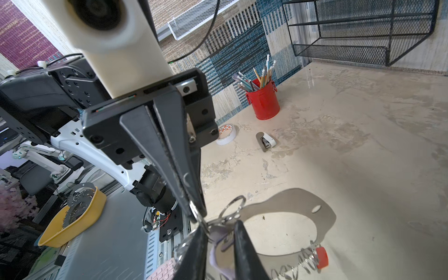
Q1. How far ahead, along the approach direction, is the red plastic-headed key at <320, 256> from the gripper fingers, in m? Digits only.
A1. 0.088

Q2. How far left or right of the fingertips is the red plastic-headed key at <320, 256>, in m? Digits only. Count right as positive.
A2. 0.162

